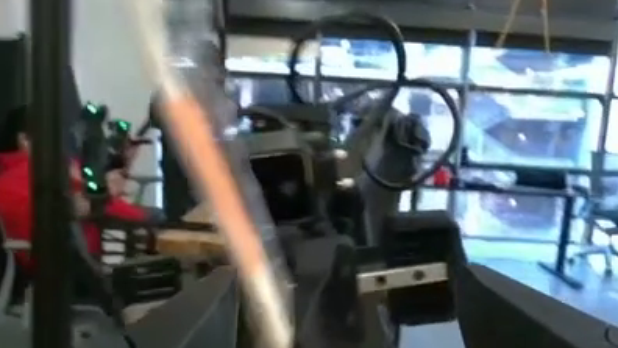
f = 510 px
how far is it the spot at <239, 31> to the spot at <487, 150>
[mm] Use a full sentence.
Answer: Going straight from the spot at <239, 31> to the spot at <487, 150> covers 2451 mm.
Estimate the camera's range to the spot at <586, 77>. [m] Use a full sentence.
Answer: From the lens, the spot at <586, 77> is about 4.489 m away.
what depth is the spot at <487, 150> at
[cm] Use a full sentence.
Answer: The spot at <487, 150> appears at a camera distance of 461.1 cm.
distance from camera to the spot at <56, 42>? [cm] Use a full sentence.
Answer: The camera sees the spot at <56, 42> at a depth of 53.5 cm.
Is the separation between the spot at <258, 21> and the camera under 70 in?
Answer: No
